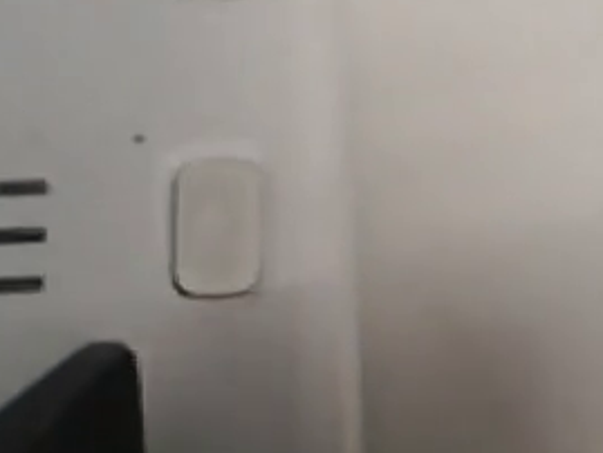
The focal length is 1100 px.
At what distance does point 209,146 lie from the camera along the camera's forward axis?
0.15 m

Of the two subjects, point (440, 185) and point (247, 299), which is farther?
point (440, 185)

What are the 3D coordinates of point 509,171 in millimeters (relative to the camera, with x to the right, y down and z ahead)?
(33, -9, 171)

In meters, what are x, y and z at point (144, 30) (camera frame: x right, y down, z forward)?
(-0.021, -0.027, 0.153)

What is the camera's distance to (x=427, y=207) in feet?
0.56

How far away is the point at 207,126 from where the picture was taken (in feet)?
0.49

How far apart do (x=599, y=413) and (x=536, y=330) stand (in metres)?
0.01

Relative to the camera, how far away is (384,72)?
0.18 meters

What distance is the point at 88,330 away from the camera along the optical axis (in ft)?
0.47

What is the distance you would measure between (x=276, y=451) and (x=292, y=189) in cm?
3.4

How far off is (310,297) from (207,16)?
4.2cm

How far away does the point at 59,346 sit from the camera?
0.466 ft

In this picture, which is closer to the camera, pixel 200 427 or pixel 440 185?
pixel 200 427

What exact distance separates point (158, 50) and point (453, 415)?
6.7cm

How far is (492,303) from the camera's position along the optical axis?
6.52 inches

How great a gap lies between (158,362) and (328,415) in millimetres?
22

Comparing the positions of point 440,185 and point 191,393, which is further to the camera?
point 440,185

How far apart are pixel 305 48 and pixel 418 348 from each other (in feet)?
0.16

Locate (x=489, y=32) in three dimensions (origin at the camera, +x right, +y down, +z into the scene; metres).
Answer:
(0.031, -0.031, 0.176)

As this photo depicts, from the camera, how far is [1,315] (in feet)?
0.47

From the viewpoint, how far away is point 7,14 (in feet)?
0.51
